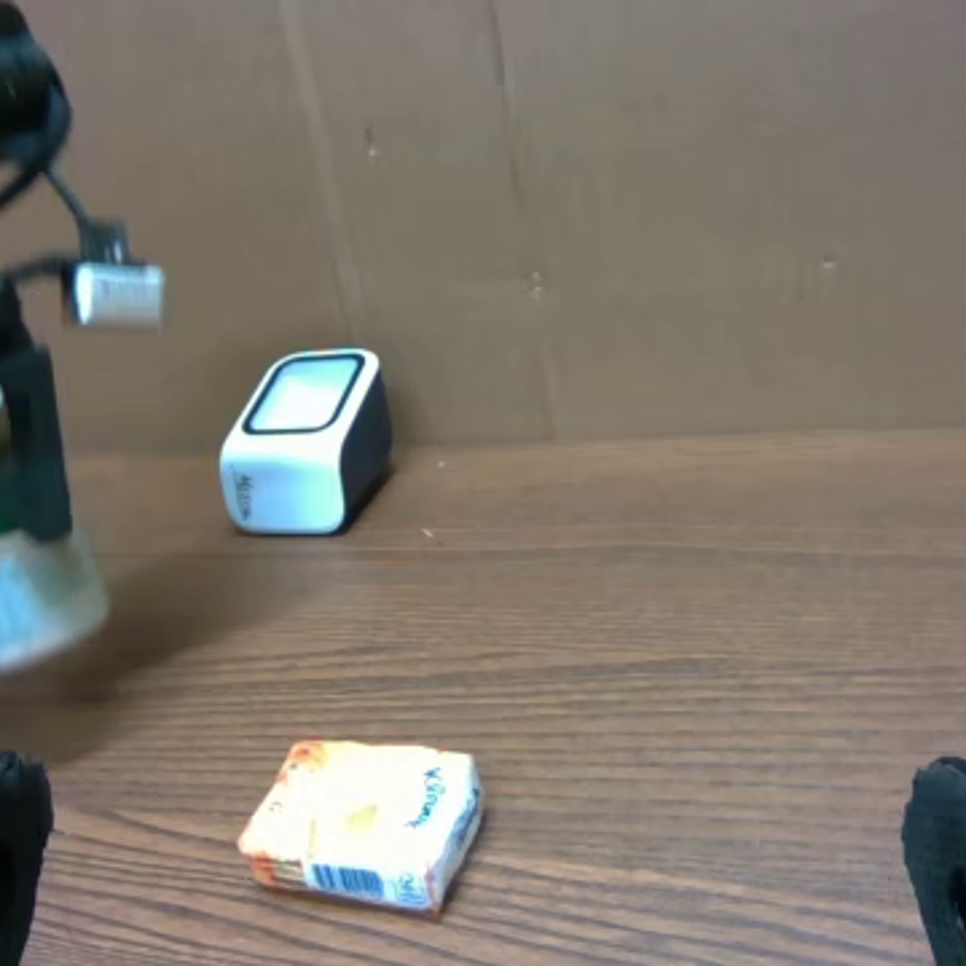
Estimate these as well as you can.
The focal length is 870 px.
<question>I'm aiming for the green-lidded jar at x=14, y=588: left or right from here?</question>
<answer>Left</answer>
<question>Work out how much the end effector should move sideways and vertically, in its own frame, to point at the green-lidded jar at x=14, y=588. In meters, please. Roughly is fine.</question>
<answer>Left: 0.20 m, down: 0.12 m</answer>
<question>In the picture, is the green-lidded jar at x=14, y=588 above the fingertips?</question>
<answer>Yes</answer>
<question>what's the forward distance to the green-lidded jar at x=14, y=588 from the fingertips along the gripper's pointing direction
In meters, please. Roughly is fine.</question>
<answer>0.24 m</answer>
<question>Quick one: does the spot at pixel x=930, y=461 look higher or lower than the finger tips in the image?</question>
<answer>Higher</answer>
